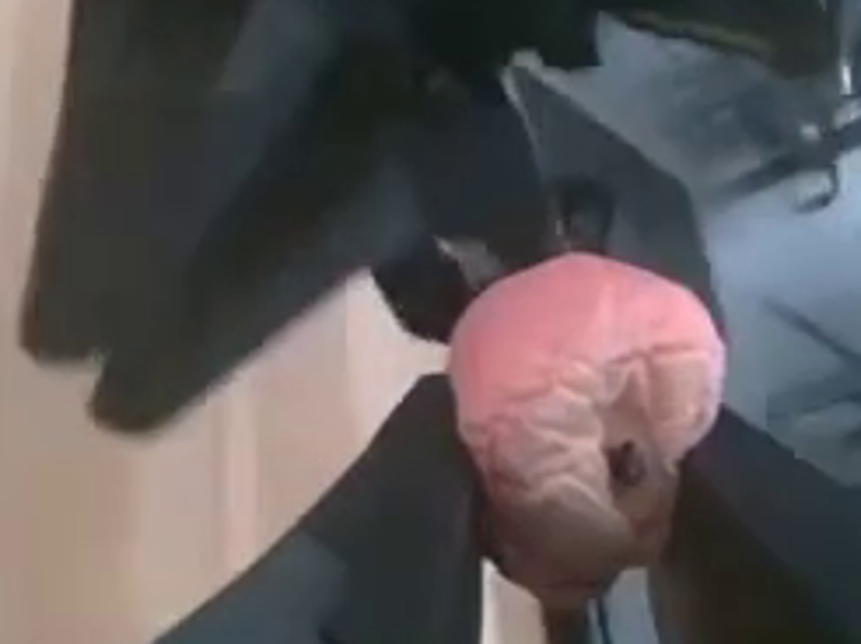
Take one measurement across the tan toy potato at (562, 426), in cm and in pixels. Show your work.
Actual size ~ 2.8 cm
Opposite edges: (505, 569), (627, 268)
Apparent size = sqrt((627 - 505)**2 + (569 - 268)**2) = 325 px
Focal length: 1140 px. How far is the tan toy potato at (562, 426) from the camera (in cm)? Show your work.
Depth = focal length * actual size / apparent size = 1140 * 2.8 / 325 = 9.8 cm
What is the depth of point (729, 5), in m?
0.186
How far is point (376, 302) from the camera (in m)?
0.452
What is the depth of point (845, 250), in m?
3.657
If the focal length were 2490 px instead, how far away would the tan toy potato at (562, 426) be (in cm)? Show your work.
Depth = focal length * actual size / apparent size = 2490 * 2.8 / 325 = 21.5 cm
